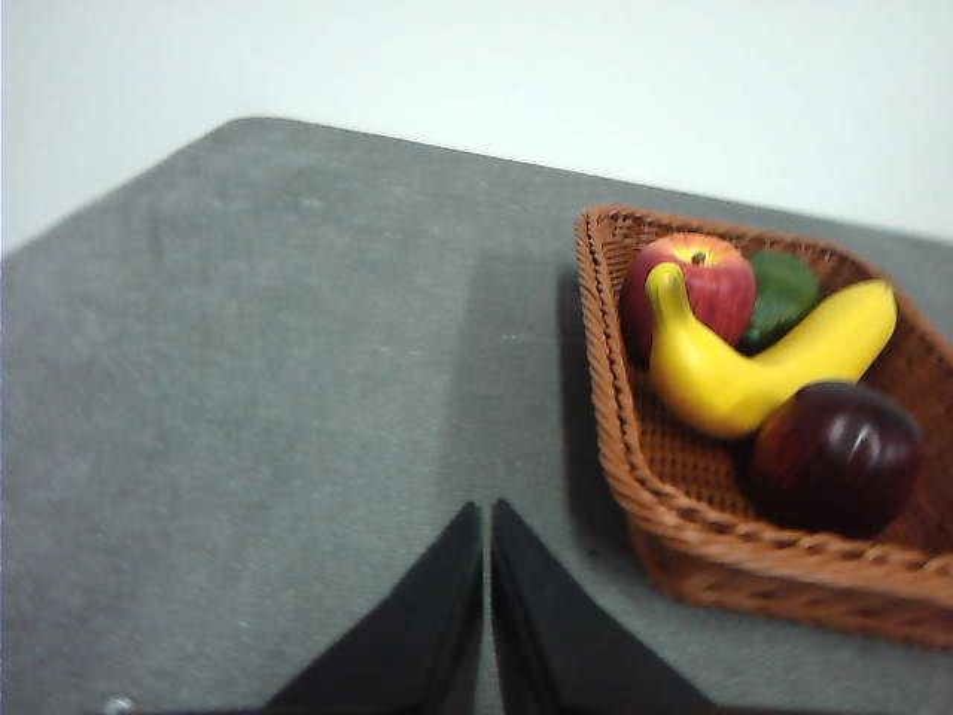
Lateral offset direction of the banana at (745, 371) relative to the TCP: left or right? Right for the banana at (745, 371).
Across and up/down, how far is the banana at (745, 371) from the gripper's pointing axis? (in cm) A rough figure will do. It's 12cm to the right and 4cm down in the gripper's frame.
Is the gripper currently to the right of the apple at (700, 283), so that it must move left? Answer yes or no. no
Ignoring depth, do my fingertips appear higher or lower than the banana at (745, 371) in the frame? The fingertips are lower in the frame.
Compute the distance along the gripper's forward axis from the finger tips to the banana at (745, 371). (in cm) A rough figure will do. That'd be 18cm.
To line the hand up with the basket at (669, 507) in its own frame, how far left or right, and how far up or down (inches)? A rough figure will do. It's 2in to the right and 2in down.
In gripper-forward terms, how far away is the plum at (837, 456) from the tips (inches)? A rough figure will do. About 5in along the axis.
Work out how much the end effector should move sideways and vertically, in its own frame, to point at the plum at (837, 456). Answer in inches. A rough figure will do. In the gripper's frame, pointing the fingers straight at the plum at (837, 456) calls for a shift of 5in to the right and 2in down.
